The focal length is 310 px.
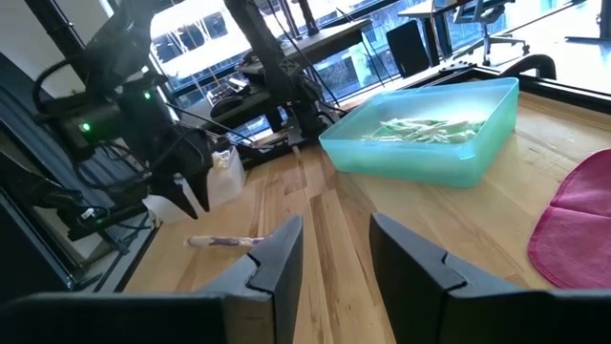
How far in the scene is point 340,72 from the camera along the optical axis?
11.941 ft

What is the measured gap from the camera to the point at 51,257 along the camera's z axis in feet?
7.56

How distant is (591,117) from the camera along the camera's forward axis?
0.41 metres

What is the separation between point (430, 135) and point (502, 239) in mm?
196

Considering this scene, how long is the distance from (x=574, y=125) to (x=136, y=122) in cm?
56.9

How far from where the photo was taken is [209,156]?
42.6 cm

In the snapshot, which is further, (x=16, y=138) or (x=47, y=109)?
(x=16, y=138)

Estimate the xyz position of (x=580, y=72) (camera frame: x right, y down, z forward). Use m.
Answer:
(1.945, -0.721, 2.220)

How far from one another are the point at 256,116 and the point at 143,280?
26.63 inches

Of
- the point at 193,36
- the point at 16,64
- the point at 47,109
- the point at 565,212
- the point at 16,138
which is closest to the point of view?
the point at 565,212

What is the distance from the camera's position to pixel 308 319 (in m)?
0.30

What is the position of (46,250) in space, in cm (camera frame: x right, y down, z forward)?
(-199.1, 59.1, 229.7)

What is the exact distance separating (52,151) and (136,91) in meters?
2.63

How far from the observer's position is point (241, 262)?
7.0 cm

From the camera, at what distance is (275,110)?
1068 millimetres

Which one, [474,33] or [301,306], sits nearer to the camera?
[301,306]

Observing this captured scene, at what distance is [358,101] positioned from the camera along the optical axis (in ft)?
2.67

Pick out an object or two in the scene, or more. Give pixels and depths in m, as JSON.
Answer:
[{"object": "toothbrush", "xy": [224, 242], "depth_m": 0.468}]
